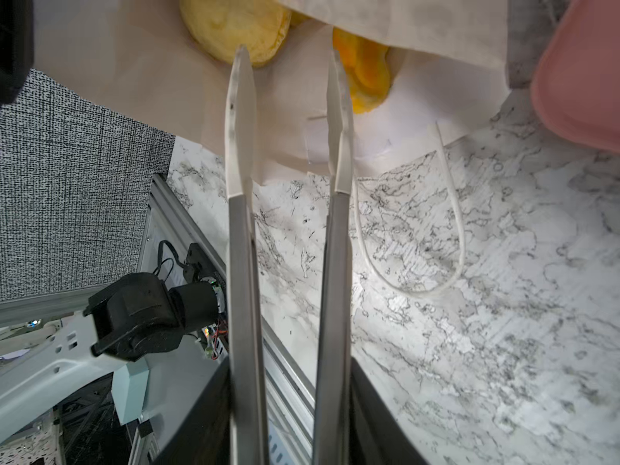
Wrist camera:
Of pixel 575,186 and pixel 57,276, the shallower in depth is pixel 575,186.
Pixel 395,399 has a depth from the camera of 23.3 centimetres.
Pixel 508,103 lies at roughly 17.3 centimetres from the camera.
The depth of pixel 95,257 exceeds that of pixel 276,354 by 21.9 centimetres.
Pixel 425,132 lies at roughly 20.2 centimetres from the camera.
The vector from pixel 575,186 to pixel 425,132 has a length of 9.0 centimetres.
